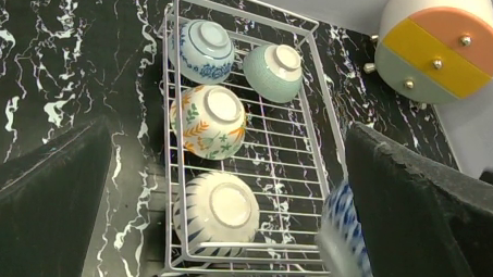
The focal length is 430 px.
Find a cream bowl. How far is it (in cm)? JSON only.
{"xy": [221, 202], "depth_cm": 50.9}
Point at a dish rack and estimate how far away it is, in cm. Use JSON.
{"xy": [279, 162], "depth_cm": 71.0}
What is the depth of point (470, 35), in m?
0.822
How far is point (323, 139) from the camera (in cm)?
79.1
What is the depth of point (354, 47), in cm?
101.9
